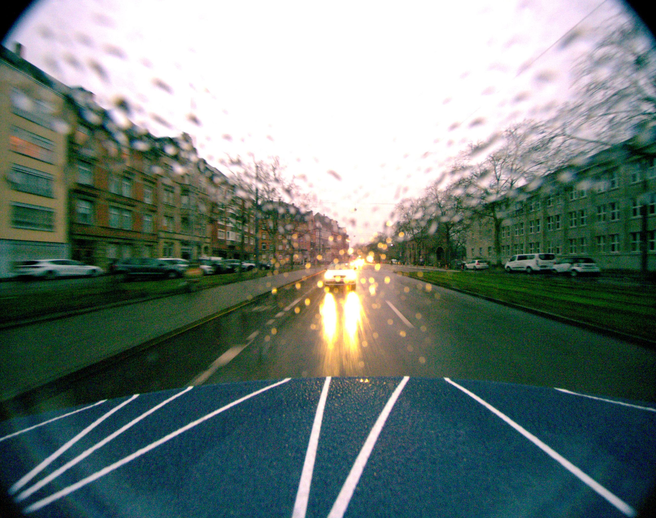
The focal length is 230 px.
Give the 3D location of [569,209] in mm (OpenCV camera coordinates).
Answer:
(31551, -6836, 30294)

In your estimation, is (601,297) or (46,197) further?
(46,197)

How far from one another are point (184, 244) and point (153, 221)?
547 cm

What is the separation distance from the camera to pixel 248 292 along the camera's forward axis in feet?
35.4

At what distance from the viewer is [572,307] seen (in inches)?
255

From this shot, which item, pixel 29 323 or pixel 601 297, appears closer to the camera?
pixel 29 323

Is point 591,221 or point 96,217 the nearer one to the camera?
point 96,217

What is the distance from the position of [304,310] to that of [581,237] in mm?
38806

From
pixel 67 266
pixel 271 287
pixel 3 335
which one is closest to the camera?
pixel 3 335

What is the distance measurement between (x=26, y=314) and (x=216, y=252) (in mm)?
37264

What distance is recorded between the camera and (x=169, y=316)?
6.40 metres

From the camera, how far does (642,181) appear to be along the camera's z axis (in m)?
22.8

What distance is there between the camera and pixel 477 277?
1713 cm

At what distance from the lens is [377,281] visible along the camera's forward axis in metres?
16.4

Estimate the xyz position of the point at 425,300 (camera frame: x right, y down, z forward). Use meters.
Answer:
(3.65, 1.48, 8.78)

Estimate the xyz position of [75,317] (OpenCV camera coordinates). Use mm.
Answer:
(-6191, 1350, 5611)

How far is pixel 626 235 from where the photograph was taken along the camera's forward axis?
2391cm

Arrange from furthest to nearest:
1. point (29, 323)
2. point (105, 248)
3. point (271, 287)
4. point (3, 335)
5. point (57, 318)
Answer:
1. point (105, 248)
2. point (271, 287)
3. point (57, 318)
4. point (29, 323)
5. point (3, 335)

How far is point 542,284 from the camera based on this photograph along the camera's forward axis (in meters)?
12.6

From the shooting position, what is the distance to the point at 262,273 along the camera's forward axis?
76.1 feet

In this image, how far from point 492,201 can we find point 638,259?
45.8 feet

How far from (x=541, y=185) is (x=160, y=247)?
159 feet

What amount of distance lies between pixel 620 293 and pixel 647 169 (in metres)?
25.6
